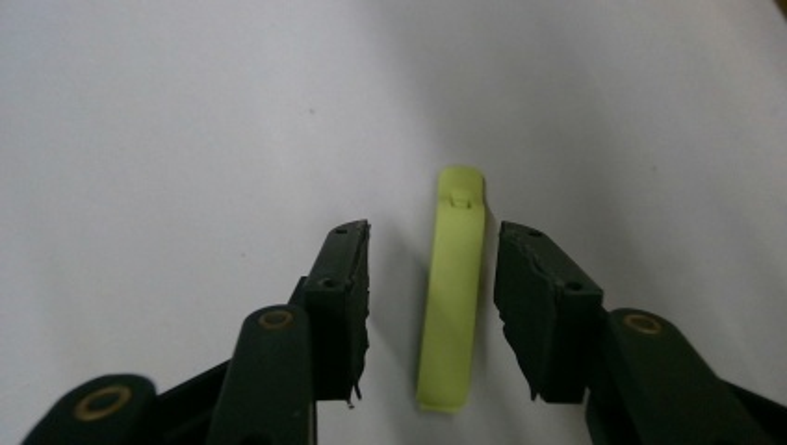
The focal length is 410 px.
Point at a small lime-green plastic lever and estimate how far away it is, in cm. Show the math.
Position in the image: (451, 297)
Edge pixels: (440, 410), (465, 167)
Size in the image = √((465 - 440)² + (410 - 167)²) = 244 px
True size ≈ 6.8 cm
Depth = focal length × true size / size in the image = 410 × 6.8 / 244 = 11.4 cm
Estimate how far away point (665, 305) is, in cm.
11.6
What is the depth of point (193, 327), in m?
0.12
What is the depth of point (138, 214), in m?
0.12
